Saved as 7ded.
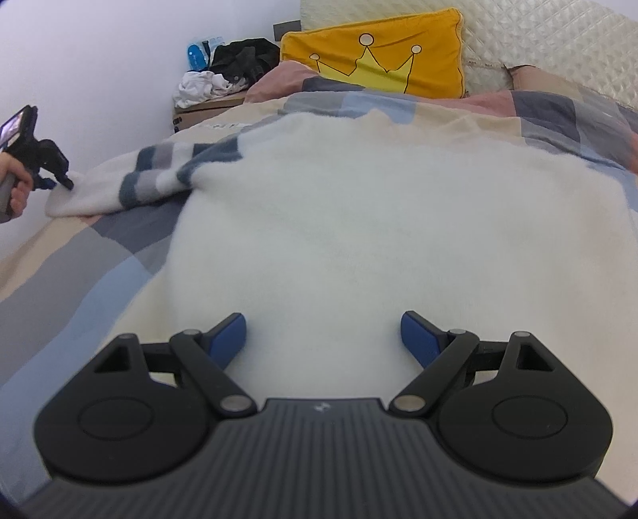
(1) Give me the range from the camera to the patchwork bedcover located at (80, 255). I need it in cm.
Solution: 26.8
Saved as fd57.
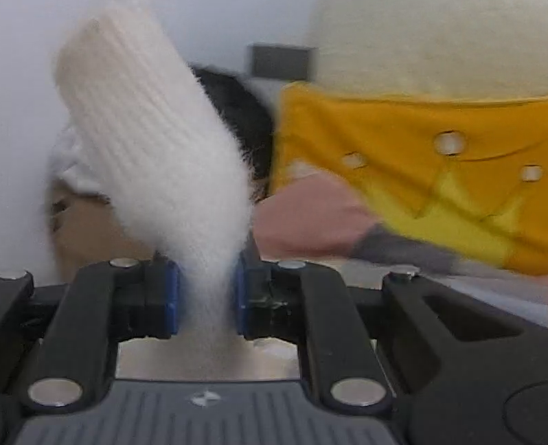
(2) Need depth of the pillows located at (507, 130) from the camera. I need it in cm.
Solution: 85.4
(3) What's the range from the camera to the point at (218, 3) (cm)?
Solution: 123.1
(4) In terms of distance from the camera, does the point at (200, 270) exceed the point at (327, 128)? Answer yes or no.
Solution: no
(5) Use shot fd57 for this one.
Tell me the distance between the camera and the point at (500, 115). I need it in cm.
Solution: 86.5
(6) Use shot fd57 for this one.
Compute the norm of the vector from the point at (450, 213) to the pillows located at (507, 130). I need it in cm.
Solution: 18.5
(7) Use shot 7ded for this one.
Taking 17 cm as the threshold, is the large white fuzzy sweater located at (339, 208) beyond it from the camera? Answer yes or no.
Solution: yes
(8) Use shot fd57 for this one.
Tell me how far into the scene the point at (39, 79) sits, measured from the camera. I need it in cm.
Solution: 96.6
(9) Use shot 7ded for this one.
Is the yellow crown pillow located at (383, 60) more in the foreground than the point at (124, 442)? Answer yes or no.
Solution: no
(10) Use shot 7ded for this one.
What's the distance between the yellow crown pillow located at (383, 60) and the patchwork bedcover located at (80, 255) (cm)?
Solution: 88.6
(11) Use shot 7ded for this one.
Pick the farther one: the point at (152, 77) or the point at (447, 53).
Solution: point at (152, 77)
